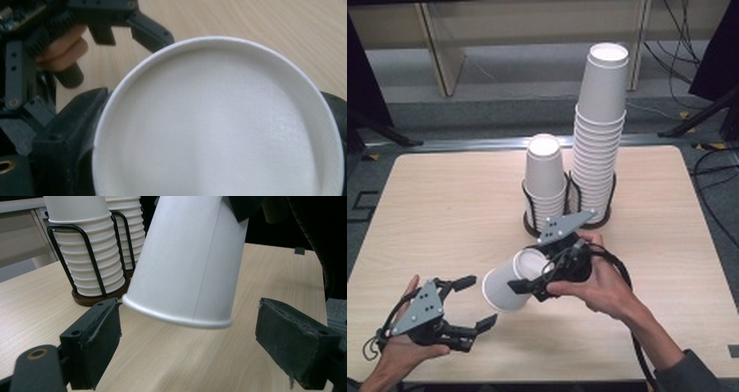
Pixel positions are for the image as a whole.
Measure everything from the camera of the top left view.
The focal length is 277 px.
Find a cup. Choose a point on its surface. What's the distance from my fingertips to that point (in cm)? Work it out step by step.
Where the fingertips would meet: at (199, 106), depth: about 11.2 cm
Cup: at (220, 143), depth: about 8.0 cm
Forward = object depth - fingertip depth = 8.0 - 11.2 = -3.2 cm
Right of the fingertips: about 0.4 cm
Down from the fingertips: about 0.8 cm
Distance = sqrt(forward^2 + right^2 + down^2) = sqrt((-3.2)^2 + 0.4^2 + 0.8^2) = 3.3 cm
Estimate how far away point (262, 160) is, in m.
0.079
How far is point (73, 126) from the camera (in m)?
0.073
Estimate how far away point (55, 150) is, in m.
0.065
